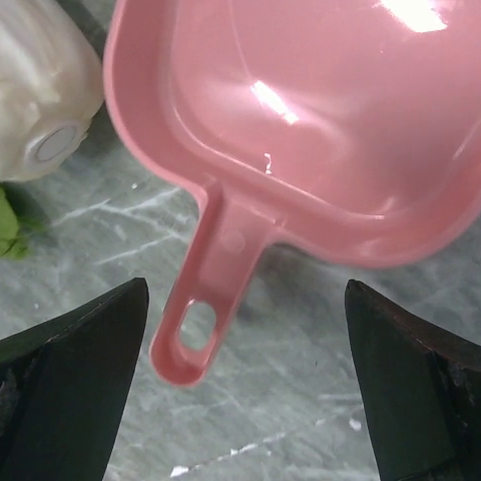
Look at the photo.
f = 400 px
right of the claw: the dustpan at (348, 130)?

yes

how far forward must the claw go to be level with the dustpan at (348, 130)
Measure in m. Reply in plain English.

Counting only the direction the gripper points, the dustpan at (348, 130) is ahead of the jaw tips by 0.045 m.

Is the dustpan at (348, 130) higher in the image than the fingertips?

Yes.

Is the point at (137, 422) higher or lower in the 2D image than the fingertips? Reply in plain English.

In the 2D image, the point at (137, 422) appears lower than the fingertips.

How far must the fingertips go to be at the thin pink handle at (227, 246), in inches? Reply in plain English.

The straight-line distance between the gripper tips and the thin pink handle at (227, 246) is 0.7 in.

